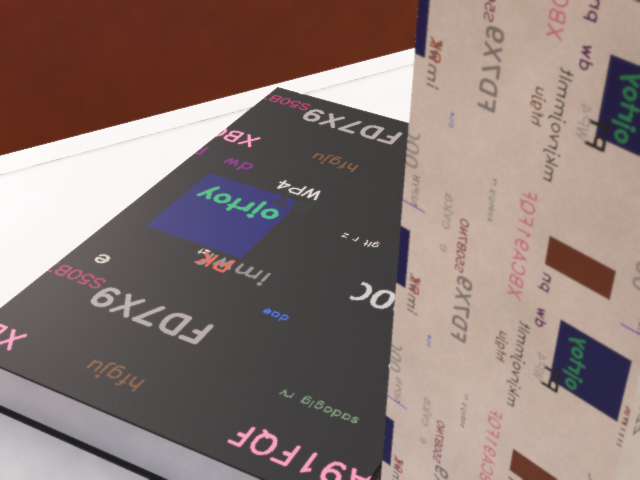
The range from the camera to the spot at pixel x=564, y=350 is 8.2 inches.
For the spot at pixel x=512, y=475 versus the spot at pixel x=398, y=66, closer to the camera is the spot at pixel x=512, y=475.
The spot at pixel x=198, y=130 has a depth from the camera of 19.7 inches.
The spot at pixel x=290, y=360 has a depth from the camera of 13.5 inches.
Measured from the camera, the closer of the spot at pixel x=392, y=350 and the spot at pixel x=117, y=42 is the spot at pixel x=392, y=350.
